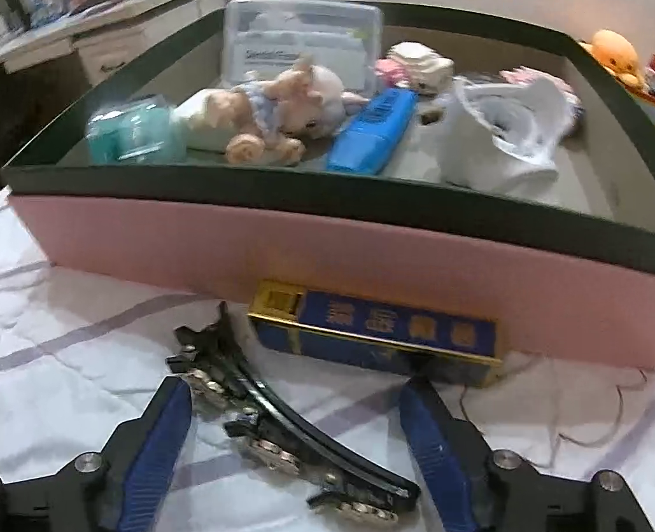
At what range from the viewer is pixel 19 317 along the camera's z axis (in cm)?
13.8

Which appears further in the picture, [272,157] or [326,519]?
[272,157]

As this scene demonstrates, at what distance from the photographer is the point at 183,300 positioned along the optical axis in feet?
0.46

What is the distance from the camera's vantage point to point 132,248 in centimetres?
13.2

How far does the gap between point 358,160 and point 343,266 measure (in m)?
0.07

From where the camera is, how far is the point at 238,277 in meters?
0.13

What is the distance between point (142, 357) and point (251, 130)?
0.351 ft

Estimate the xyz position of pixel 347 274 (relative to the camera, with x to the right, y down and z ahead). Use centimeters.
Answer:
(0.6, 0.2, 11.5)

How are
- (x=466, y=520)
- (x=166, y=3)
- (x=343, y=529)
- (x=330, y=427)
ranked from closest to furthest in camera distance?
(x=466, y=520) → (x=343, y=529) → (x=330, y=427) → (x=166, y=3)

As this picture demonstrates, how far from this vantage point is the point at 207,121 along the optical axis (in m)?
0.16

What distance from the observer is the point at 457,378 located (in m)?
0.11

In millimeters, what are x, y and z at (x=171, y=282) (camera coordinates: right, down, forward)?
(-60, 6, 142)

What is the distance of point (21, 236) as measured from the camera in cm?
17.5

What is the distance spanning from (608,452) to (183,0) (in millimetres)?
1263

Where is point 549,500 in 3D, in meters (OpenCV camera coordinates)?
(0.049, 0.049, 0.063)

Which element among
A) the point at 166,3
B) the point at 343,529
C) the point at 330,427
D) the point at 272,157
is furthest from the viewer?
the point at 166,3

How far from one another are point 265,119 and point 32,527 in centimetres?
17.2

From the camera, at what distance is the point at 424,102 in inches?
9.19

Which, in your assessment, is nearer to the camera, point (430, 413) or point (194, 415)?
point (430, 413)

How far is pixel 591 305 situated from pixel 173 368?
0.13 metres

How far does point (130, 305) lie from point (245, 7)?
0.18 meters

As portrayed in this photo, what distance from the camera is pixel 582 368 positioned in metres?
0.11

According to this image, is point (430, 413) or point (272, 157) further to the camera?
point (272, 157)
